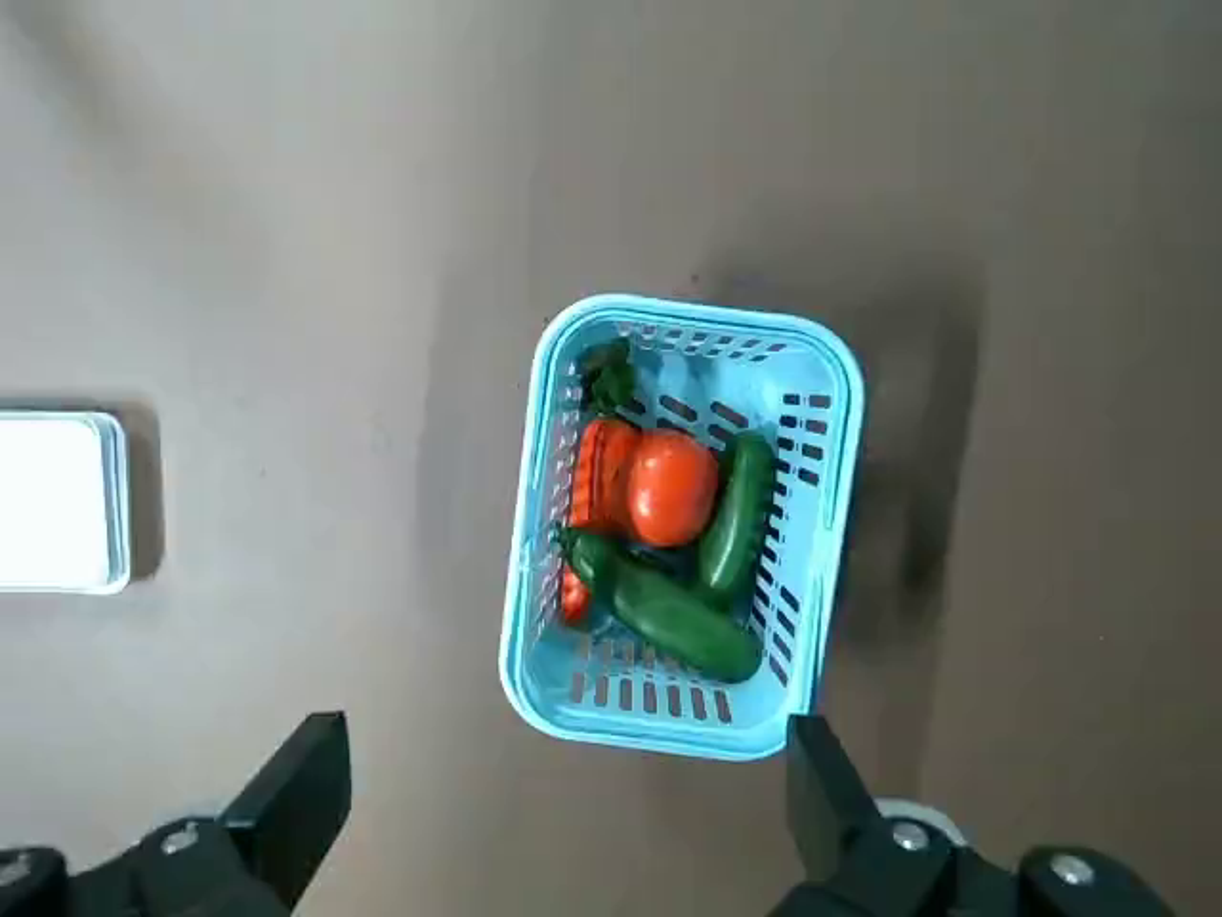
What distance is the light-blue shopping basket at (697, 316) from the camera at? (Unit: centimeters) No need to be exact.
Close to 44 cm.
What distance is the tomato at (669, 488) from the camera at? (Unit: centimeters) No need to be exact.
Close to 53 cm.
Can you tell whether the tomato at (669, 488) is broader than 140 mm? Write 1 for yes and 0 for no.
0
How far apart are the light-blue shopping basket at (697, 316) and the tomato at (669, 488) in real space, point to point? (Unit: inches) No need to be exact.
About 5 in apart.
